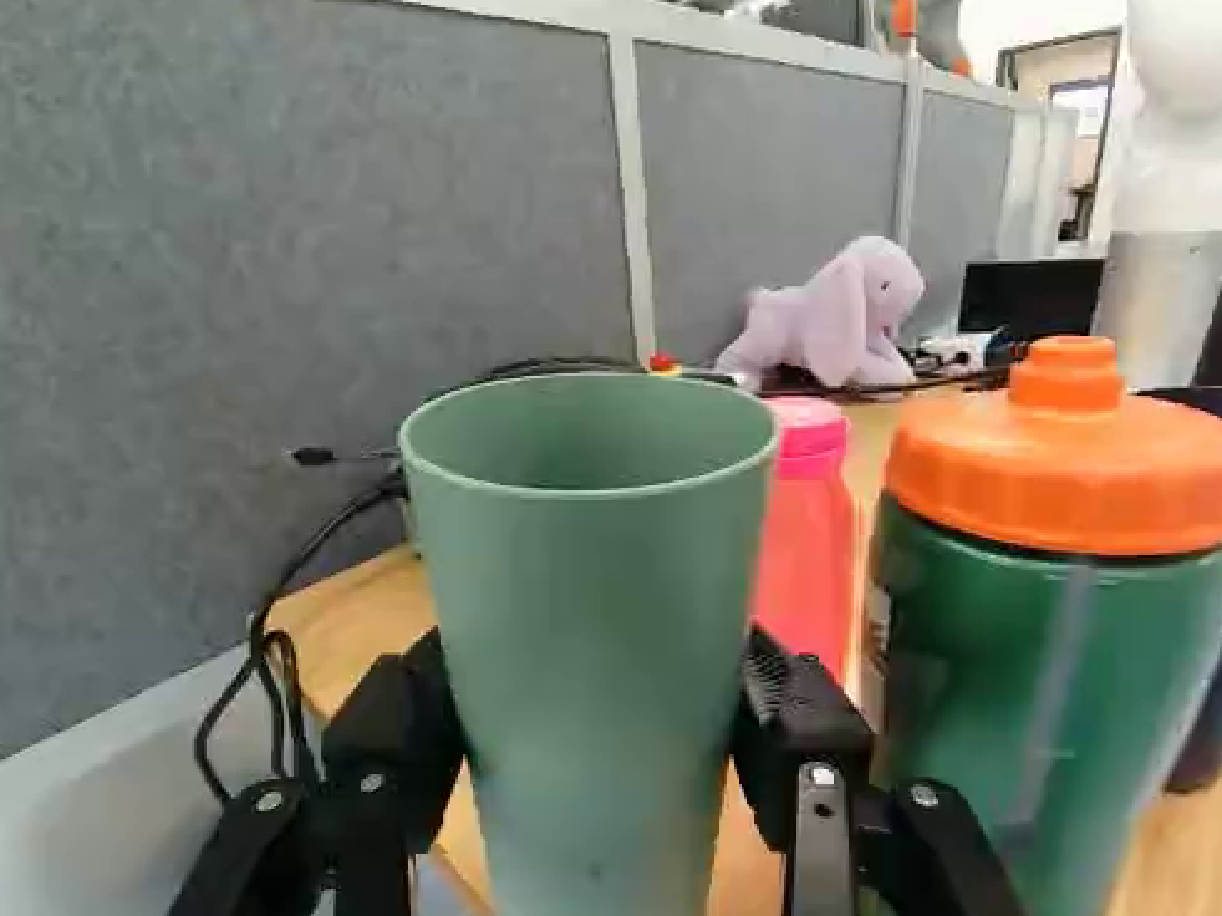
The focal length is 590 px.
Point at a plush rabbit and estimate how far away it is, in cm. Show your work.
Position in the image: (830, 317)
Endpoints: (745, 312), (912, 312)
Span in pixels = 912 - 745 = 167 px
Physical span ≈ 21.9 cm
Depth = focal length × physical span / span in pixels = 590 × 21.9 / 167 = 77.4 cm
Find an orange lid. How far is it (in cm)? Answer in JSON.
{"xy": [1071, 476], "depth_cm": 11.0}
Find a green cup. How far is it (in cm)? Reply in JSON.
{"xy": [591, 621], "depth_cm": 10.5}
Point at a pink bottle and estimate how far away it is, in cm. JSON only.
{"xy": [805, 531], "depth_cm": 27.2}
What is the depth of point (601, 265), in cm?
71.4
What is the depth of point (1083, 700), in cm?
12.0
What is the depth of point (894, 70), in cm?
107.0
